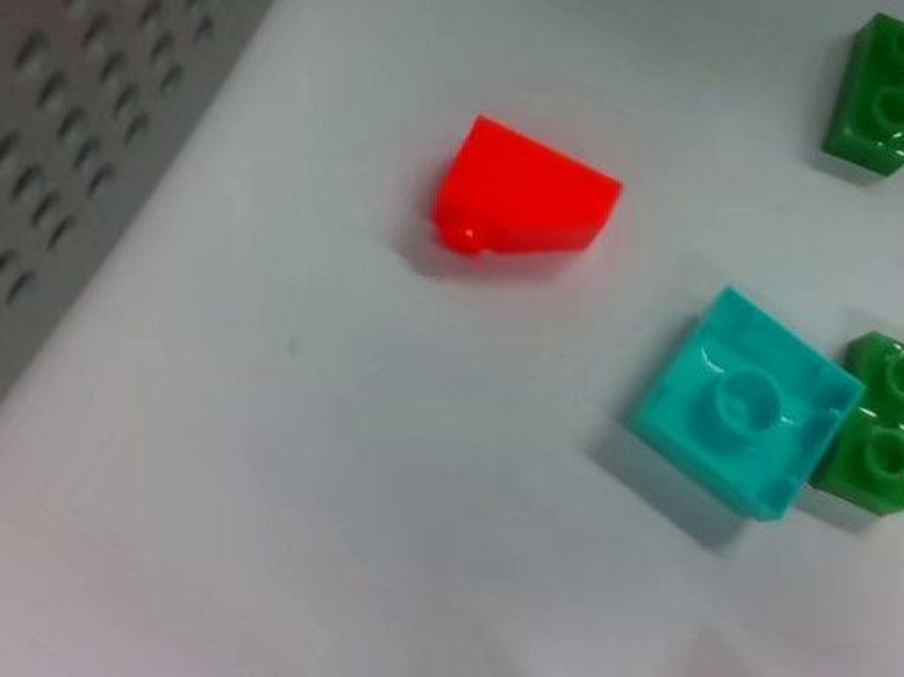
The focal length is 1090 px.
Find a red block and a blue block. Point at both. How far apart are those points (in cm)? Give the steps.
Red block: pixel (514, 197), depth ≈ 20.7 cm
Blue block: pixel (749, 403), depth ≈ 20.7 cm
Difference across the image ≈ 5.9 cm
Depth difference = 20.7 - 20.7 = 0.0 cm
Straight-line distance = sqrt(difference across the image^2 + depth difference^2) = sqrt(5.9^2 + 0.0^2) = 5.9 cm
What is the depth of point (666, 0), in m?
0.242
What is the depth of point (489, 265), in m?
0.218
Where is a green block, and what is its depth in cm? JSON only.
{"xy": [872, 131], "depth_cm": 22.7}
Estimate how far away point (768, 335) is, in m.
0.210
